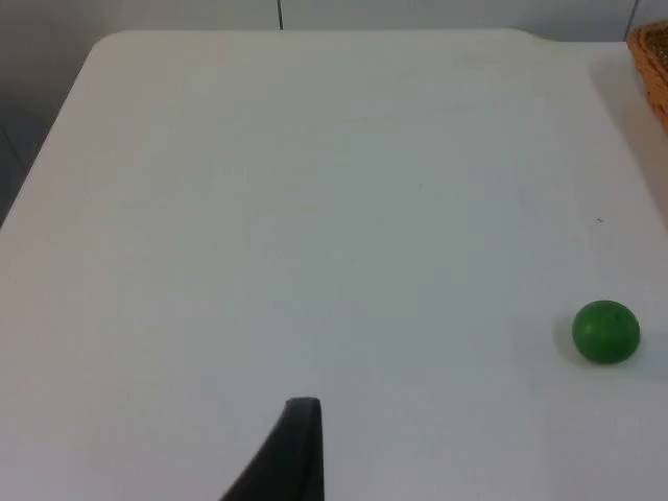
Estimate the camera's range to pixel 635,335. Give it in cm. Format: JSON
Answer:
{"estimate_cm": 43.0}
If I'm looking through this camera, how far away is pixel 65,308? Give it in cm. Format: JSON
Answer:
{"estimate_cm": 48.9}
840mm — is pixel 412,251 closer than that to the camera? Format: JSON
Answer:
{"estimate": true}
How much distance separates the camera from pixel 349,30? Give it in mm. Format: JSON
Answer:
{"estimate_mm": 751}
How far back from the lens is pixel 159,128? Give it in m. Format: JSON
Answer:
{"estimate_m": 0.633}
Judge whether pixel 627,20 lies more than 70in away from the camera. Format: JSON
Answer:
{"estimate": false}
